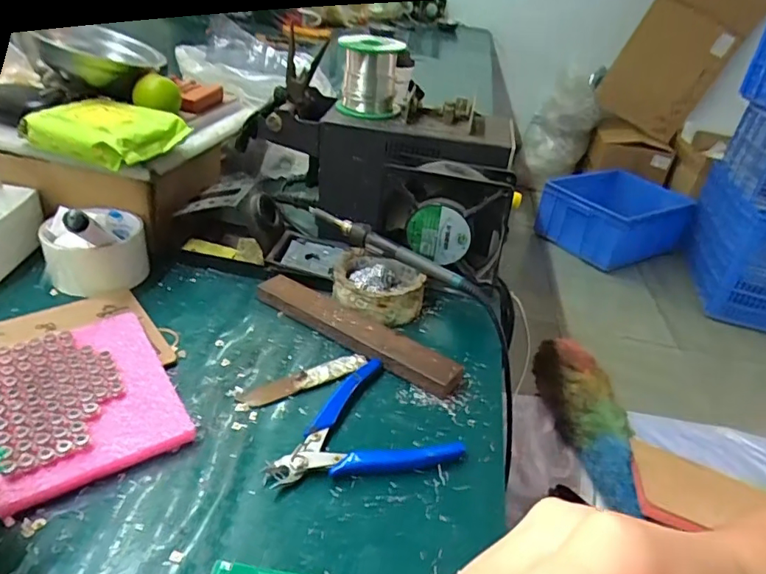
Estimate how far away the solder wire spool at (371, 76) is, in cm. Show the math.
Edge pixels: (371, 34), (371, 119)
Physical size across the view ≈ 8.5 cm
Apparent size = 119 - 34 = 85 px
Focal length ≈ 540 px
Depth = focal length * physical size / apparent size = 540 * 8.5 / 85 = 54.0 cm
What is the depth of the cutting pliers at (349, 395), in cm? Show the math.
Edge pixels: (268, 482), (382, 368)
Physical size across the view ≈ 11.4 cm
Apparent size = sqrt((382 - 268)^2 + (482 - 368)^2) = 161 px
Depth = focal length * physical size / apparent size = 540 * 11.4 / 161 = 38.2 cm
